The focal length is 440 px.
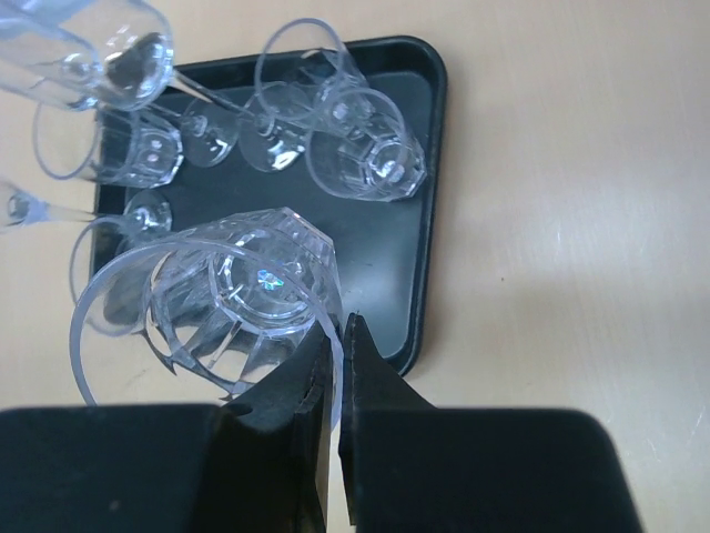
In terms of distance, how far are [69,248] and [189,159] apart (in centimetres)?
20.0

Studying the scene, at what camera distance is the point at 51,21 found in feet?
0.71

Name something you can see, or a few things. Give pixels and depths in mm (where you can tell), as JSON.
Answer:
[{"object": "tray", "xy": [383, 258], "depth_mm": 319}, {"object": "tilted tumbler", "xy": [261, 294]}]

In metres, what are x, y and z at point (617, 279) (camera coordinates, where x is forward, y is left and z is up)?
(0.254, -0.152, -0.006)

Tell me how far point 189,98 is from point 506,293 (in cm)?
32.8

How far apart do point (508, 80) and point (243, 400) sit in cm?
27.6

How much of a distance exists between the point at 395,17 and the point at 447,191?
0.14 meters

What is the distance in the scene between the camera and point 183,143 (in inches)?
15.89

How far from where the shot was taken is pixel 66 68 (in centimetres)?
23.3

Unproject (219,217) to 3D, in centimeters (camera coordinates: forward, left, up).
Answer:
(38.7, 12.2, 4.6)

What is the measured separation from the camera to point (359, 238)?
1.073ft

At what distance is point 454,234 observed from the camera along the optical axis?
0.973 ft

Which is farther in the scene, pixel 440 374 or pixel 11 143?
pixel 11 143

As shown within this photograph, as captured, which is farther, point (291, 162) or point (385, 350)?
point (291, 162)

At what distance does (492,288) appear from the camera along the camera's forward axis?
28.6cm

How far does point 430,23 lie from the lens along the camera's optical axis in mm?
305

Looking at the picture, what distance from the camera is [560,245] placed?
0.879ft
